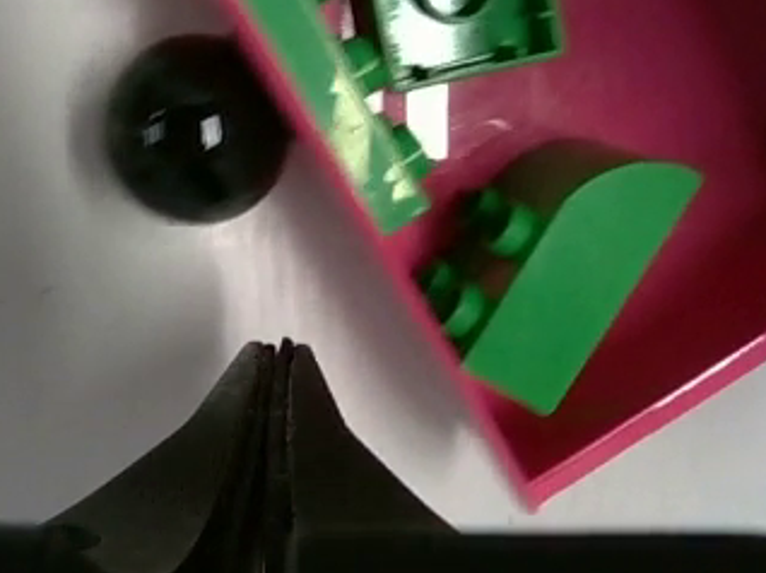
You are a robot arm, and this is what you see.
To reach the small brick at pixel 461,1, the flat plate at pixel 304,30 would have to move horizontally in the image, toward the right.
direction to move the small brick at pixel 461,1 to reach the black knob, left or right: left
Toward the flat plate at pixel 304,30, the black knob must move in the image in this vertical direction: up.
